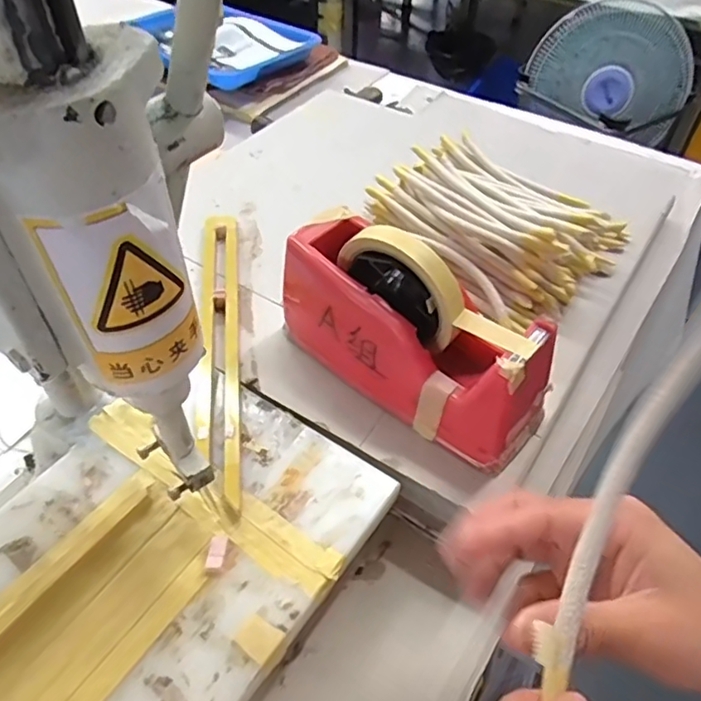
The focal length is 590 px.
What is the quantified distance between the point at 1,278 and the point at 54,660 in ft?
0.743

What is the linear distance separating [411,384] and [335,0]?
188.9 centimetres

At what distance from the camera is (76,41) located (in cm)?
18.1

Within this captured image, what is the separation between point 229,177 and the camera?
24.62 inches

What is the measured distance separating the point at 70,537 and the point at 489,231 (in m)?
0.376

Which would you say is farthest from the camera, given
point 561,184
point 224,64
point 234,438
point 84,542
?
point 224,64

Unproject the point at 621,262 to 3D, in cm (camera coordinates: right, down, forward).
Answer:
(24.9, -8.1, 54.2)

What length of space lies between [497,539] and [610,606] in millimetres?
54

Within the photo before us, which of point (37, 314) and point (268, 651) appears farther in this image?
point (268, 651)

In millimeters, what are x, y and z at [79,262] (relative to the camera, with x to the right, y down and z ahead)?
(-98, -32, 213)

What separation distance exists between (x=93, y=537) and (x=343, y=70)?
79.0cm

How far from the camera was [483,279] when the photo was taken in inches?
19.29

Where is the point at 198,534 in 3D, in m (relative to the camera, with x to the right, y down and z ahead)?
(-0.095, 0.115, 0.367)

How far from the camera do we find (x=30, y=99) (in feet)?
0.567

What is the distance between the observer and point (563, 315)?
490 mm

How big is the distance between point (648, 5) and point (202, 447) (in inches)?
66.04

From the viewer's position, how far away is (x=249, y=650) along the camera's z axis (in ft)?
1.067

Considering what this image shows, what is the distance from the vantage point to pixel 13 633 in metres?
0.321

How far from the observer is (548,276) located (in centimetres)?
48.7

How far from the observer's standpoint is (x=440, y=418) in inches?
15.59

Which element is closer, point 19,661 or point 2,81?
point 2,81

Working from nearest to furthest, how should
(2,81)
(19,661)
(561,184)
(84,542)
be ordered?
(2,81)
(19,661)
(84,542)
(561,184)

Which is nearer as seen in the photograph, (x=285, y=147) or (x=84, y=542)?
(x=84, y=542)
